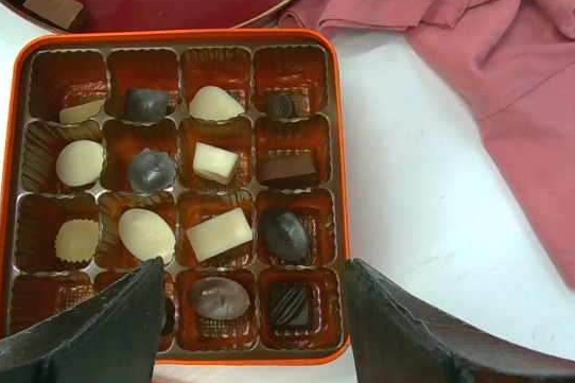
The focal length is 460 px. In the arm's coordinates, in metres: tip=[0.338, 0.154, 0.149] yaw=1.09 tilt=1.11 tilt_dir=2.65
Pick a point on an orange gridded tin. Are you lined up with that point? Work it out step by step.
Orange gridded tin: pixel (80, 68)
Spot straight below the gripper: (250, 289)
Gap right in the picture ≈ -0.104 m
Gap up in the picture ≈ 0.131 m
Picture right, in the arm's axes = (cos(yaw), sin(yaw)) = (cos(1.09), sin(1.09)) = (0.462, 0.887)
Picture up, in the arm's axes = (-sin(yaw), cos(yaw)) = (-0.887, 0.462)
Move = gap right * picture right + gap up * picture up = -0.104 * (0.462, 0.887) + 0.131 * (-0.887, 0.462) = (-0.164, -0.032) m
Goal = tip + move = (0.338, 0.154) + (-0.164, -0.032) = (0.174, 0.122) m
Distance to move = sqrt((-0.164)^2 + (-0.032)^2) = 0.167 m
Lined up (within 0.02 m)? 0.167 >= 0.02, so no
